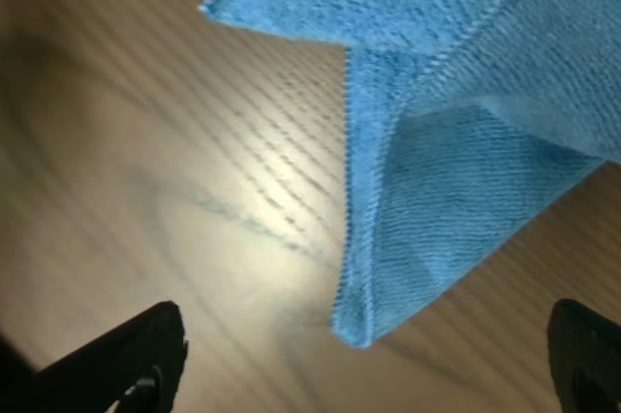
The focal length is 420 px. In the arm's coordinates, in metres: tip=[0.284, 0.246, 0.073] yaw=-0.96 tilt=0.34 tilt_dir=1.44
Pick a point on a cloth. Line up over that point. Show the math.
Cloth: at (507, 122)
Going straight down, the gripper lands at: (408, 232)
Error right in the picture ≈ 0.033 m
Error up in the picture ≈ 0.043 m
Picture right, in the arm's axes = (cos(yaw), sin(yaw)) = (cos(-0.96), sin(-0.96)) = (0.574, -0.819)
Picture up, in the arm's axes = (-sin(yaw), cos(yaw)) = (0.819, 0.574)
Move = error right · picture right + error up · picture up = 0.033 · (0.574, -0.819) + 0.043 · (0.819, 0.574) = (0.054, -0.002) m
New position = tip + move = (0.284, 0.246) + (0.054, -0.002) = (0.338, 0.244) m
Length of the move = √(0.054² + (-0.002)²) = 0.054 m
Lined up to begin with (within 0.02 m)? 0.054 ≥ 0.02, so no
